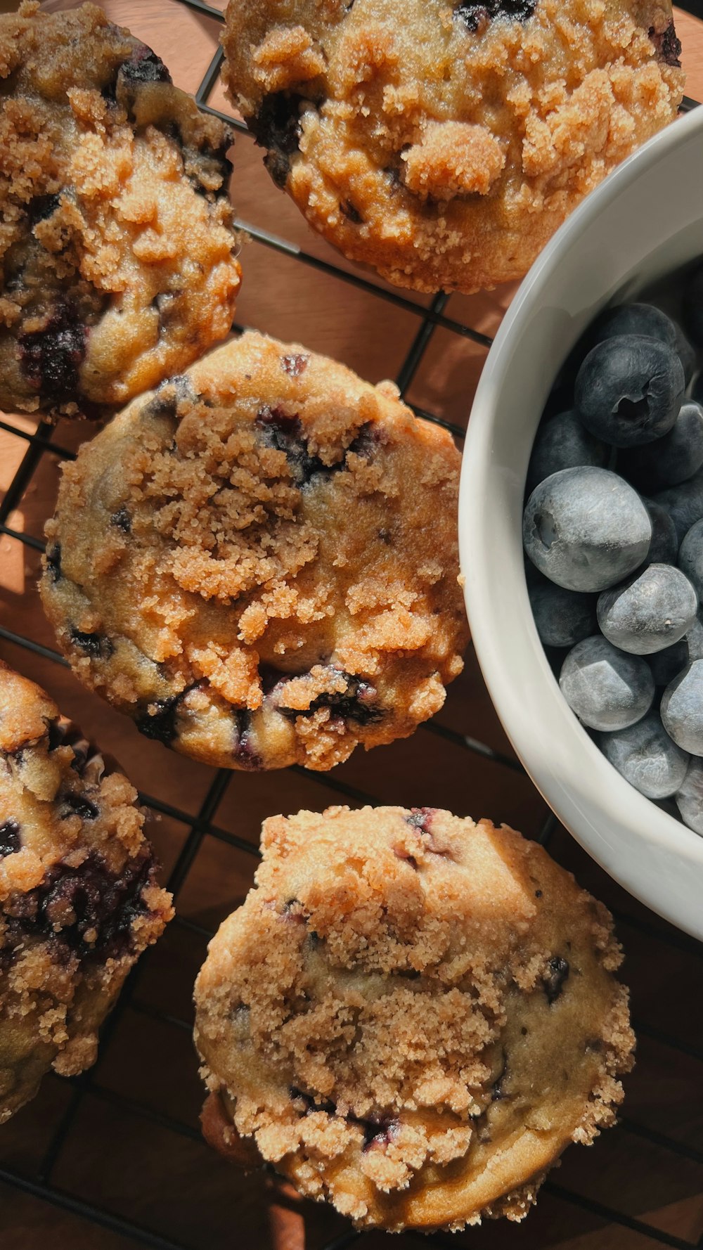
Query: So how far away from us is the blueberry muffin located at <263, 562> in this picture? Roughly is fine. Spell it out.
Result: twenty-three centimetres
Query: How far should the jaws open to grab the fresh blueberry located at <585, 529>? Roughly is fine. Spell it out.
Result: two centimetres
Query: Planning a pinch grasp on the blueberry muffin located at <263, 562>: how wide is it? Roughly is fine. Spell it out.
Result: seven centimetres
